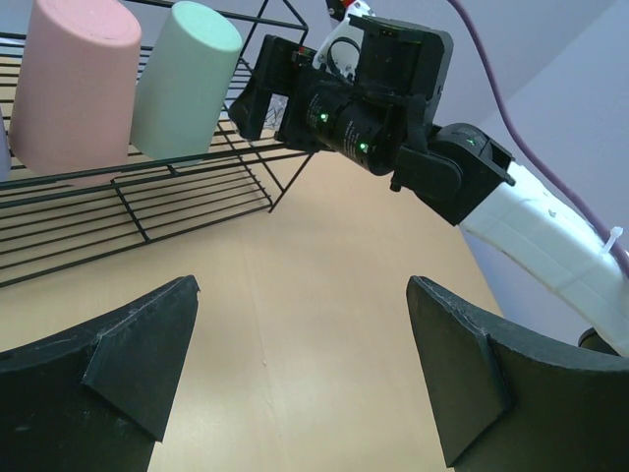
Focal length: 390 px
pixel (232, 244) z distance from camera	546 mm.
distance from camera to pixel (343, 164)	815 mm.
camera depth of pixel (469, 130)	330 mm.
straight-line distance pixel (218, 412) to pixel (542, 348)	406 mm.
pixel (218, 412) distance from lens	416 mm.
